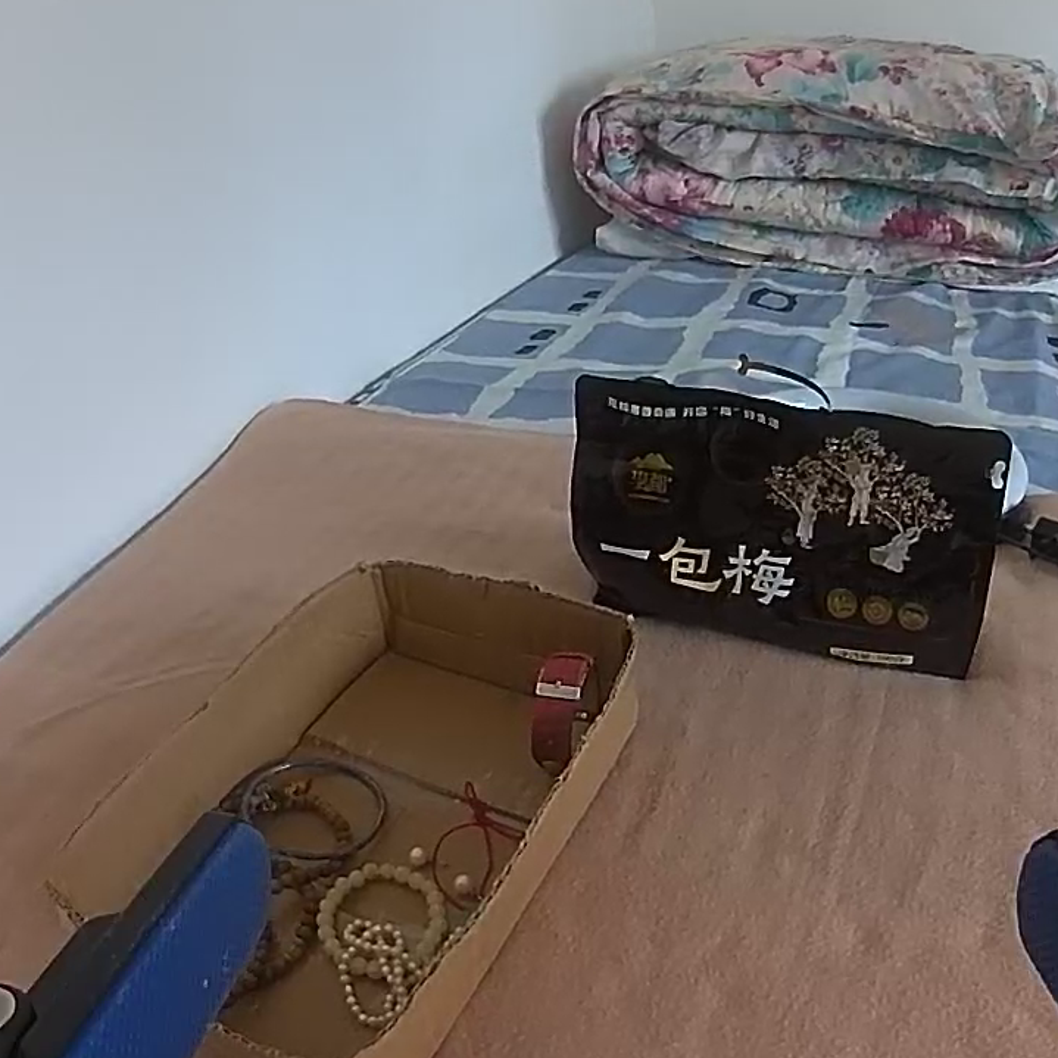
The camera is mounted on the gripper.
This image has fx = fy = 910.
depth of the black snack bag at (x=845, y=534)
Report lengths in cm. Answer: That's 46.9cm.
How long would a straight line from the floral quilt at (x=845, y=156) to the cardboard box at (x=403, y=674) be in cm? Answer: I get 95.5cm.
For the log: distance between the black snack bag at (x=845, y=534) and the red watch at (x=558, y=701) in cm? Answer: Roughly 17.9cm.
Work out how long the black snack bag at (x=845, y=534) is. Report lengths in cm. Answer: Around 23.4cm, longest side.
